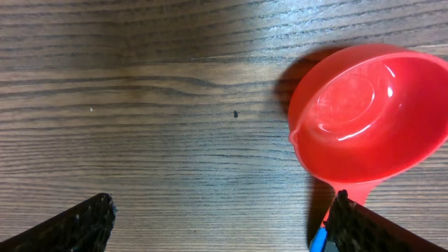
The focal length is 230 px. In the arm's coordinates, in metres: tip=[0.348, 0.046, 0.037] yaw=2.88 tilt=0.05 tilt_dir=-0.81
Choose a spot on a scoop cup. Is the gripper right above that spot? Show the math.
Scoop cup: pixel (370, 111)
Where the gripper would land: (226, 151)
Offset right in the image ~ 0.075 m
Offset up in the image ~ 0.029 m
Image right, in the arm's axes = (cos(yaw), sin(yaw)) = (cos(2.88), sin(2.88)) = (-0.966, 0.259)
Image up, in the arm's axes = (-sin(yaw), cos(yaw)) = (-0.259, -0.966)
Move = offset right * image right + offset up * image up = 0.075 * (-0.966, 0.259) + 0.029 * (-0.259, -0.966) = (-0.080, -0.009) m
Target = tip + move = (0.348, 0.046) + (-0.080, -0.009) = (0.268, 0.037) m
Distance to move = sqrt((-0.080)**2 + (-0.009)**2) = 0.081 m
Lined up (within 0.02 m)? 0.081 >= 0.02, so no
